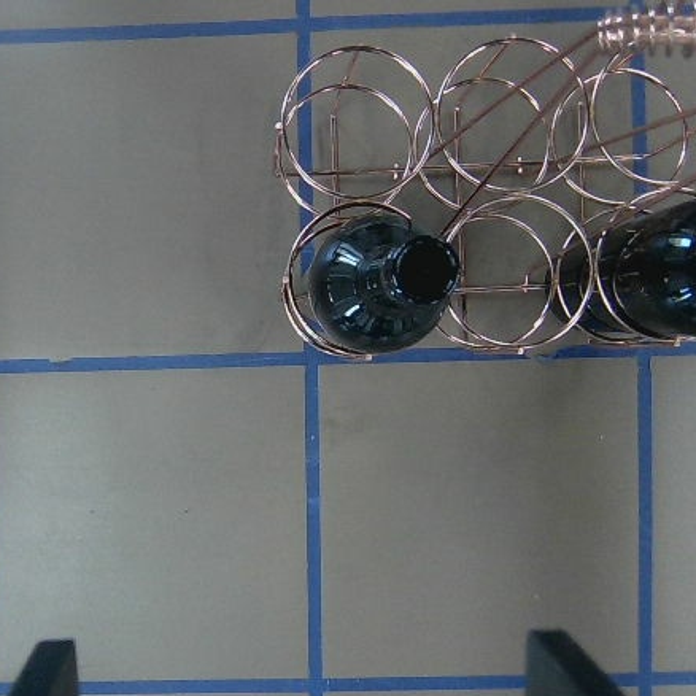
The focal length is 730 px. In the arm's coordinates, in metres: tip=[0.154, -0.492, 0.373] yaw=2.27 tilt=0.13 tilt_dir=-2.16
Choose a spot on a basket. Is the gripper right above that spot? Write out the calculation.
Basket: at (668, 29)
Where the gripper would land: (279, 476)
Error right in the image ≈ 0.111 m
Error up in the image ≈ 0.159 m
Image right, in the arm's axes = (cos(yaw), sin(yaw)) = (cos(2.27), sin(2.27)) = (-0.644, 0.765)
Image up, in the arm's axes = (-sin(yaw), cos(yaw)) = (-0.765, -0.644)
Move = error right × image right + error up × image up = 0.111 × (-0.644, 0.765) + 0.159 × (-0.765, -0.644) = (-0.193, -0.017) m
New position = tip + move = (0.154, -0.492) + (-0.193, -0.017) = (-0.039, -0.509) m
Distance to move = √((-0.193)² + (-0.017)²) = 0.194 m
Lined up (within 0.02 m)? 0.194 ≥ 0.02, so no
